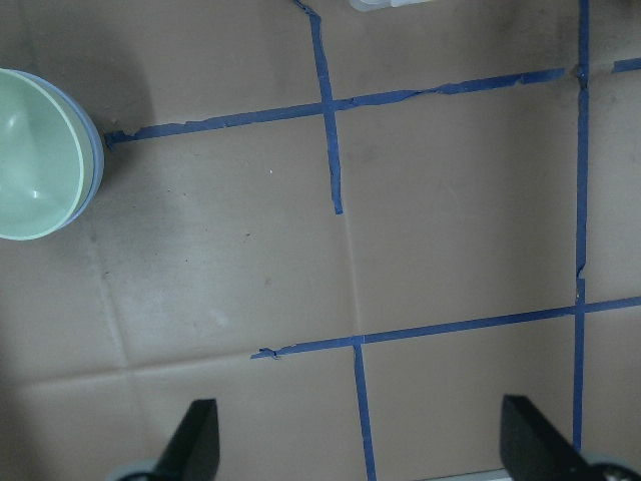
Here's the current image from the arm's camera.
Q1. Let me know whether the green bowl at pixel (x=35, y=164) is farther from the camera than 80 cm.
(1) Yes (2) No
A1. 2

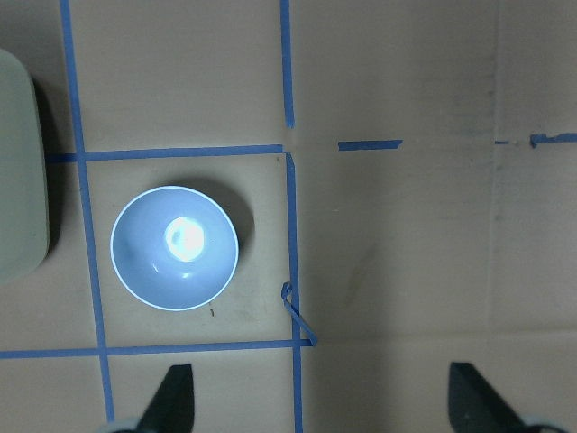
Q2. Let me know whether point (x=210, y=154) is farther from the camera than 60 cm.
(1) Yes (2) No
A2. 2

